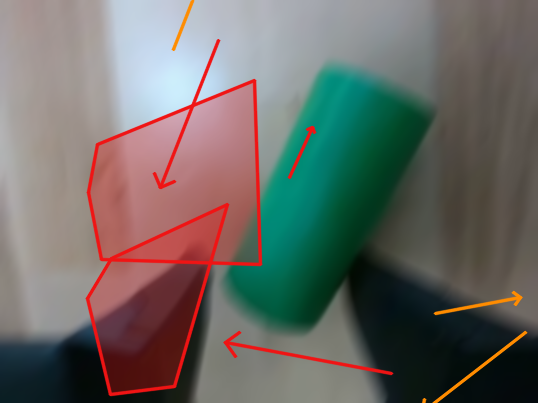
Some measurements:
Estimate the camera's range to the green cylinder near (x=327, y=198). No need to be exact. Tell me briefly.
Estimated at 80 mm.
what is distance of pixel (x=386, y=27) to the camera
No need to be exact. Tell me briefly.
Roughly 99 mm.
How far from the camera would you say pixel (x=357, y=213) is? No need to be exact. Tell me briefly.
About 83 mm.
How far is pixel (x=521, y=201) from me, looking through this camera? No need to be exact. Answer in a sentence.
I'd estimate 108 mm.
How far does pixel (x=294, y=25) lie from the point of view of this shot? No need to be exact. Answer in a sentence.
I'd estimate 99 mm.
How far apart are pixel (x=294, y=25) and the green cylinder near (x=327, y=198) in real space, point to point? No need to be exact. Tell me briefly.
~51 mm
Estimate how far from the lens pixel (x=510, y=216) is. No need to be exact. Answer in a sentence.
I'd say 110 mm.
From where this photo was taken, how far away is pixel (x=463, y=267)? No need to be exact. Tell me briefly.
114 mm or so.
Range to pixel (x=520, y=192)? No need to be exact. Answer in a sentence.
It's about 108 mm away.
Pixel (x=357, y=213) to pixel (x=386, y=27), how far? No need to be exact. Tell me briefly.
About 53 mm, straight-line.
